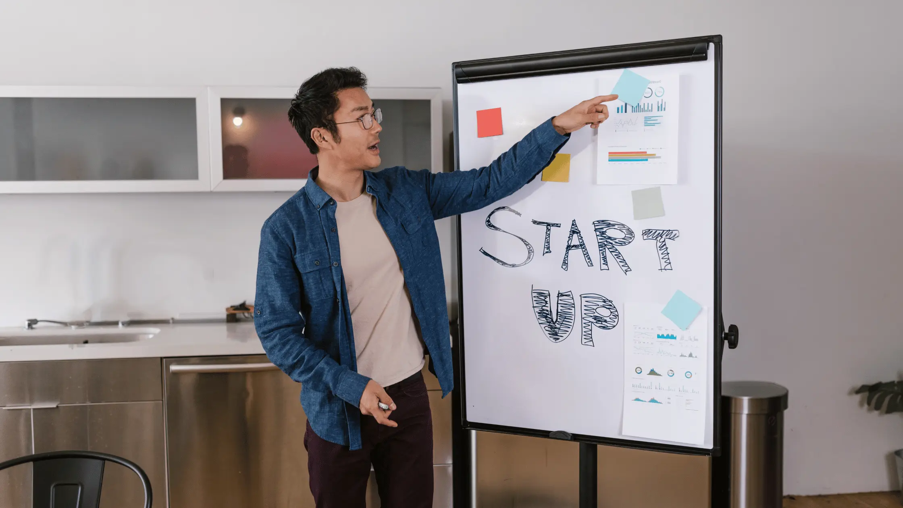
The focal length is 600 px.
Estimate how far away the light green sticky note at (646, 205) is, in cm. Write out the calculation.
Edge pixels: (632, 205), (662, 201)
Physical span: about 6.9 cm
Span in the image = sqrt((662 - 632)^2 + (205 - 201)^2) = 30 px
Depth = focal length * physical span / span in the image = 600 * 6.9 / 30 = 138.0 cm
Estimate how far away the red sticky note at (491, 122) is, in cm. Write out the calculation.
Edge pixels: (489, 108), (489, 136)
Physical span: about 7.0 cm
Span in the image = 136 - 108 = 28 px
Depth = focal length * physical span / span in the image = 600 * 7.0 / 28 = 150.0 cm
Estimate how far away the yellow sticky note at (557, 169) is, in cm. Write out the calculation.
Edge pixels: (542, 171), (569, 171)
Physical span: about 6.6 cm
Span in the image = 569 - 542 = 27 px
Depth = focal length * physical span / span in the image = 600 * 6.6 / 27 = 146.7 cm
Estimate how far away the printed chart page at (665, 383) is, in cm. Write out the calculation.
Edge pixels: (658, 304), (657, 440)
Physical span: about 31.0 cm
Span in the image = sqrt((658 - 657)^2 + (440 - 304)^2) = 136 px
Depth = focal length * physical span / span in the image = 600 * 31.0 / 136 = 136.8 cm
